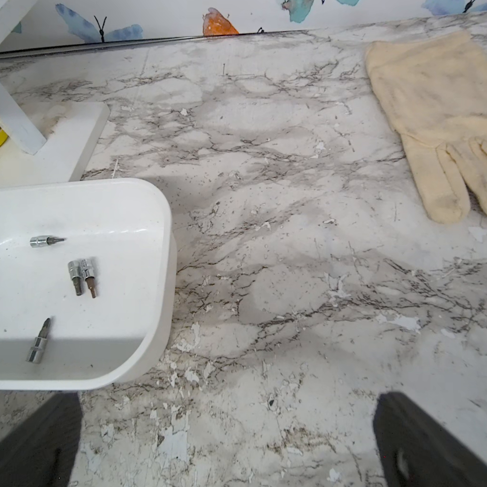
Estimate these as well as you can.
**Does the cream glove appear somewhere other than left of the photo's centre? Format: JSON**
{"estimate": "yes"}

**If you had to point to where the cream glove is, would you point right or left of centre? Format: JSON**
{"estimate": "right"}

